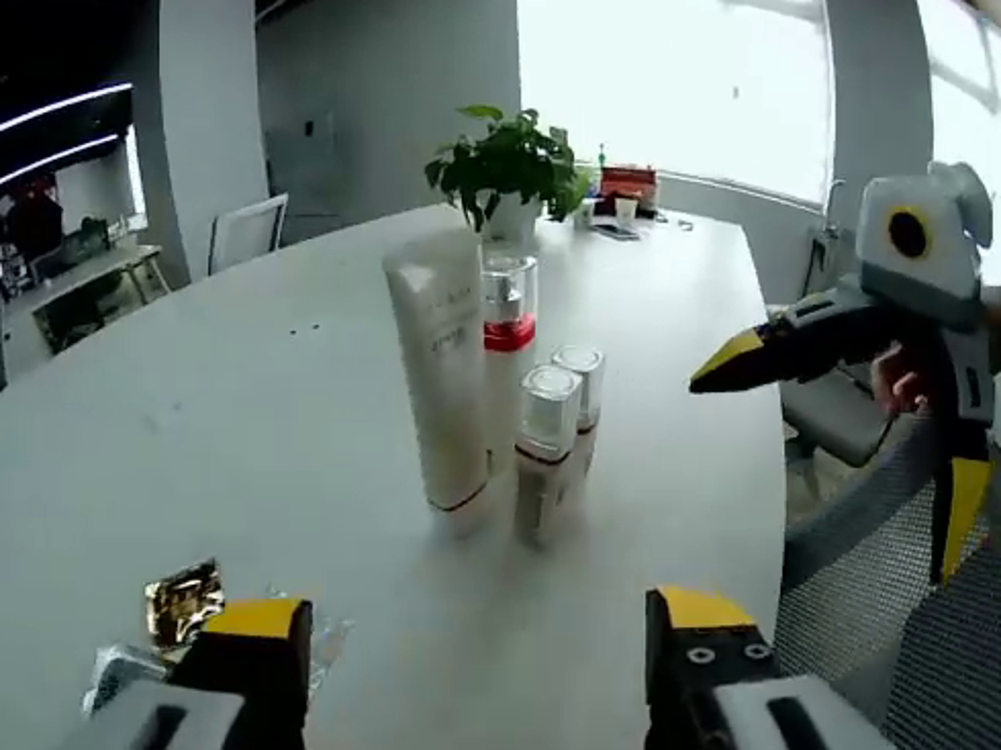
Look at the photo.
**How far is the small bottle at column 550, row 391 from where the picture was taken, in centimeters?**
Estimated at 20.9 centimeters.

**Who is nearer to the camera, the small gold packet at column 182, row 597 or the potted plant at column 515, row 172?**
It looks like the small gold packet is nearer.

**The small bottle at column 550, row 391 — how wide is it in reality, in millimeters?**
Best guess: 29 millimeters.

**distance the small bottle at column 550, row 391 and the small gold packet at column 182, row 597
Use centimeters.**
They're about 27.7 centimeters apart.

